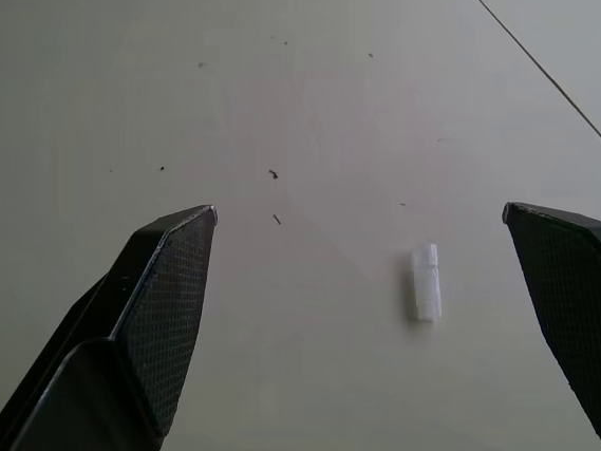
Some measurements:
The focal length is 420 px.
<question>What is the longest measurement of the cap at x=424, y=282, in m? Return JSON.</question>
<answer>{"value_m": 0.032}</answer>
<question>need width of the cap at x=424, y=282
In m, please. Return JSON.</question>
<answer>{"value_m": 0.010}</answer>
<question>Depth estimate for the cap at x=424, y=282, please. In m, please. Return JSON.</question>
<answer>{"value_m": 0.173}</answer>
